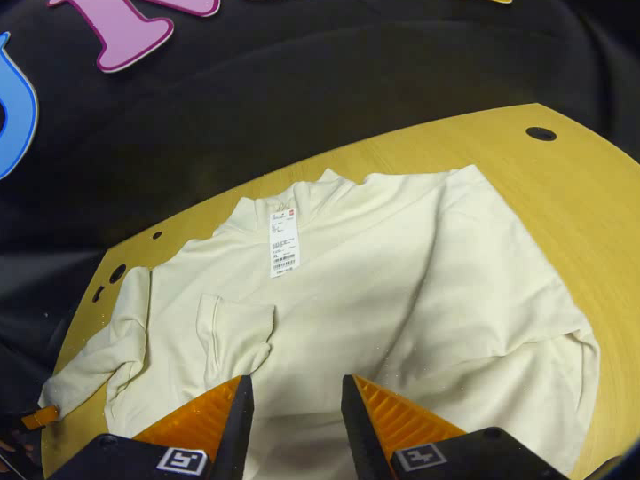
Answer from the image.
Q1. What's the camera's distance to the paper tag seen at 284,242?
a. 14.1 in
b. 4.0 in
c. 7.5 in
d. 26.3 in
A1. a

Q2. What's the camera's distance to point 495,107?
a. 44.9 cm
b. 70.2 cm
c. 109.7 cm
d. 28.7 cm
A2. a

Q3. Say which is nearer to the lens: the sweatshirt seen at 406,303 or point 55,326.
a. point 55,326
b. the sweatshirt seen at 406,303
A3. b

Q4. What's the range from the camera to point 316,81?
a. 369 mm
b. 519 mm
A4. a

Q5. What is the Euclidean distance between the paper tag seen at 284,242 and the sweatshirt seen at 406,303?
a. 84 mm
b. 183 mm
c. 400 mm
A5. b

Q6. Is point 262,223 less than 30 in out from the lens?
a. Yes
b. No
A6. a

